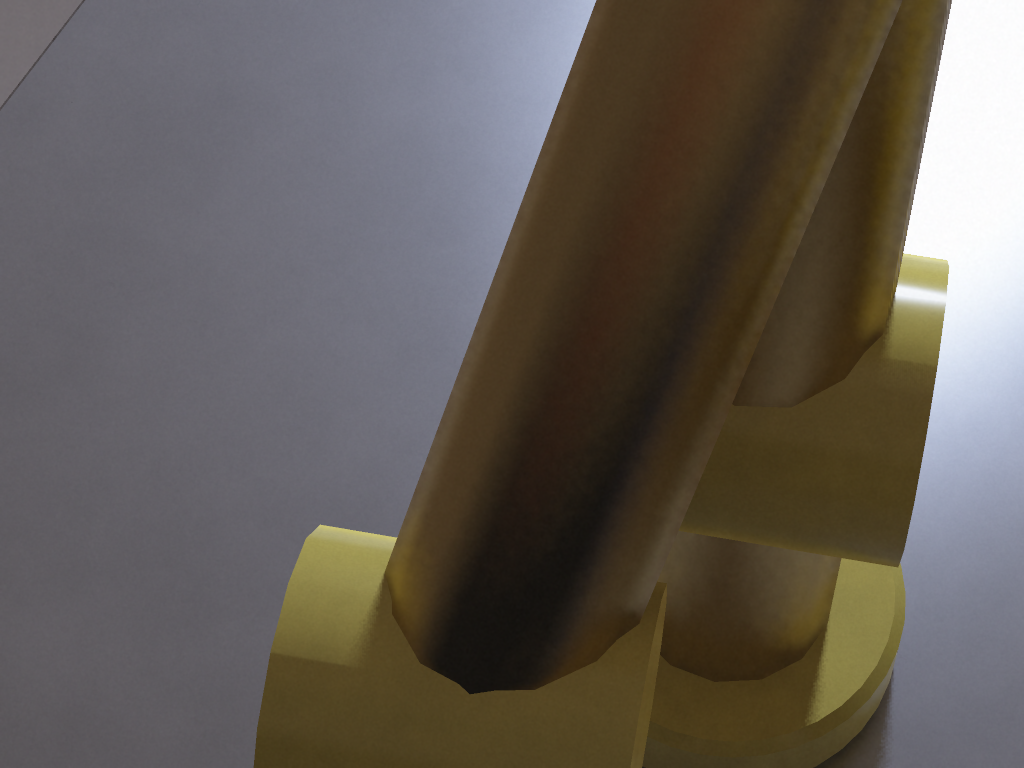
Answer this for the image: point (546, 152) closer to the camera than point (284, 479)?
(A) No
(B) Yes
B

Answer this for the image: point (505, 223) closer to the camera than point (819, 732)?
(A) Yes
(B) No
B

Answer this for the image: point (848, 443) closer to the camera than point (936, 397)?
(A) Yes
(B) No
A

